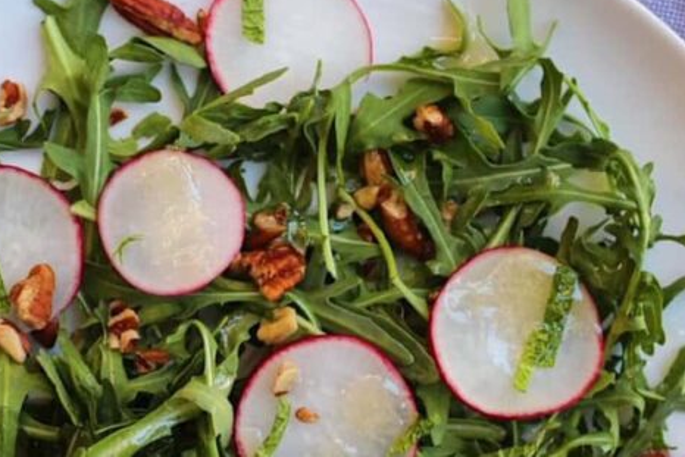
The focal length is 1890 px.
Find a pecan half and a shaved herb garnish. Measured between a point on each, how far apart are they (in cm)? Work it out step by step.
Pecan half: pixel (152, 12), depth ≈ 45.2 cm
Shaved herb garnish: pixel (547, 328), depth ≈ 44.1 cm
Offset in the image plane ≈ 11.9 cm
Depth offset = 45.2 - 44.1 = 1.1 cm
Total distance = sqrt(offset in the image plane^2 + depth offset^2) = sqrt(11.9^2 + 1.1^2) = 12.0 cm
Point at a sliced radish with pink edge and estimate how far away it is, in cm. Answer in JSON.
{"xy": [11, 237], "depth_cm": 43.9}
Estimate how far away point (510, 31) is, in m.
0.46
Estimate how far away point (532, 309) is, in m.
0.44
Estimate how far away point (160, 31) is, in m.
0.45
